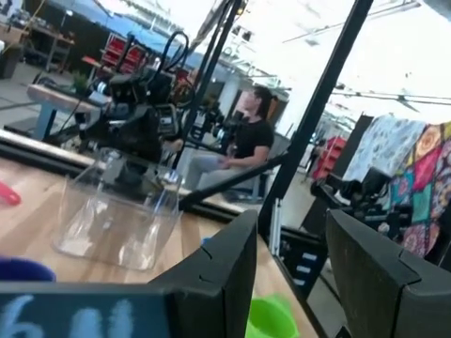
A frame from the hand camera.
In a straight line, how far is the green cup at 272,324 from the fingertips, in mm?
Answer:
392 mm
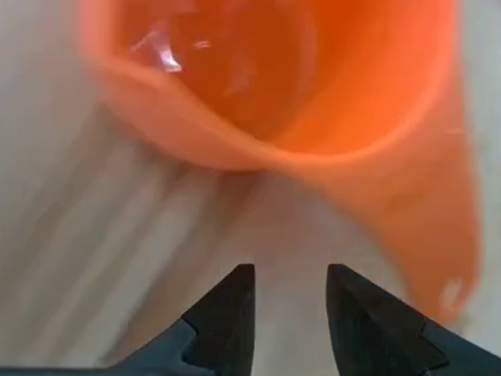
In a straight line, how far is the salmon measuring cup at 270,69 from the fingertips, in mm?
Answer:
69 mm
